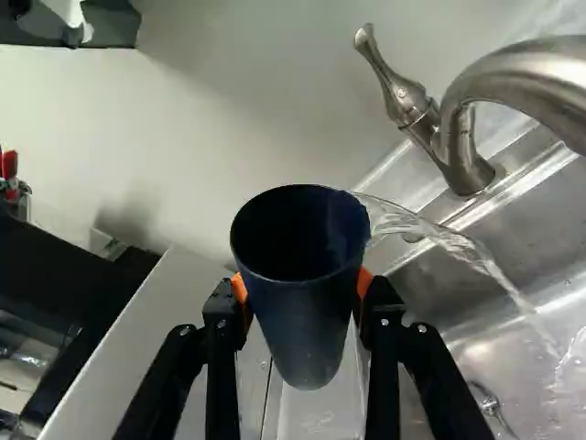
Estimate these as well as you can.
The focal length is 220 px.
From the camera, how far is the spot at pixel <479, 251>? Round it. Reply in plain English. Close to 33 centimetres.
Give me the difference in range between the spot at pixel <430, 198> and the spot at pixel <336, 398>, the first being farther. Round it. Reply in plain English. Depth difference is 6 centimetres.
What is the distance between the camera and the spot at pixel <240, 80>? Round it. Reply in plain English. Close to 35 centimetres.
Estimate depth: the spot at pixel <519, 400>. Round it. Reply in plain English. 32 centimetres, roughly.
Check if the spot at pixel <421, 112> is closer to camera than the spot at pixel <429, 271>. yes
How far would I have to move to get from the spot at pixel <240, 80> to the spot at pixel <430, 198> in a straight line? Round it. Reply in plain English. Close to 38 centimetres.
